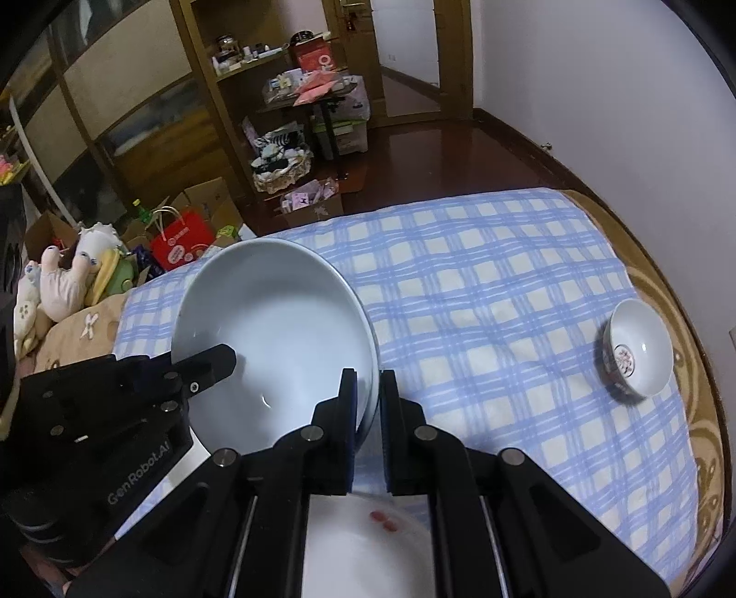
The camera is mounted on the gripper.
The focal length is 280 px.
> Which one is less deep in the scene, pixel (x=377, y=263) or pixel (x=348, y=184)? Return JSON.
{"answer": "pixel (x=377, y=263)"}
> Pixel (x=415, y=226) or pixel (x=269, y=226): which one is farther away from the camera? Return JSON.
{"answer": "pixel (x=269, y=226)"}
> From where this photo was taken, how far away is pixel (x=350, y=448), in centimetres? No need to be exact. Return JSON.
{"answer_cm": 8}
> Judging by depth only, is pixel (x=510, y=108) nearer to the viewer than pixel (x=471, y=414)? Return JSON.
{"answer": false}
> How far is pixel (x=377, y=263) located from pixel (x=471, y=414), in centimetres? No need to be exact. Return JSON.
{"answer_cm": 22}
